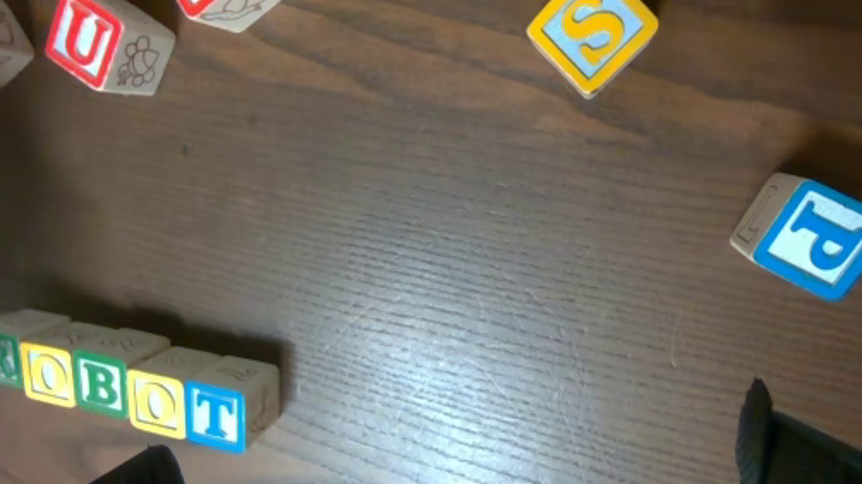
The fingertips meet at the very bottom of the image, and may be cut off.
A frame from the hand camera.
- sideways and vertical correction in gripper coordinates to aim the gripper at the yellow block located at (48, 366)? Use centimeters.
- left 18.7 cm, then down 7.6 cm
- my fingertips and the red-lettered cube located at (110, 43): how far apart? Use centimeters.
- about 21.1 cm
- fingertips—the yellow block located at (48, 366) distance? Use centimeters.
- about 24.8 cm
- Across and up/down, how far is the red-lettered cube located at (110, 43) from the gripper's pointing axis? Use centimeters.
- left 12.9 cm, then up 6.3 cm
